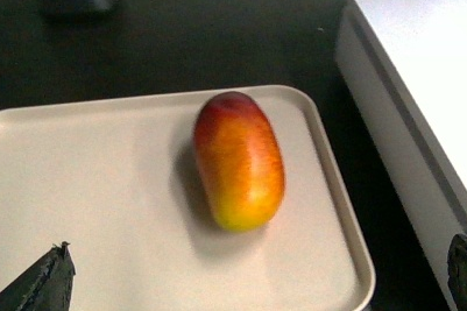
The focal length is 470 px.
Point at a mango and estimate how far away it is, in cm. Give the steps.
Pixel: (239, 160)
Opposite edges: (200, 172), (280, 148)
Span in pixels = sqrt((280 - 200)**2 + (172 - 148)**2) = 84 px
Actual span ~ 5.8 cm
Distance = focal length * actual span / span in pixels = 470 * 5.8 / 84 = 32.5 cm
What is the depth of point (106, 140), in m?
0.403
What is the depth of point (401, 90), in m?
0.309
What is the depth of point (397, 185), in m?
0.328
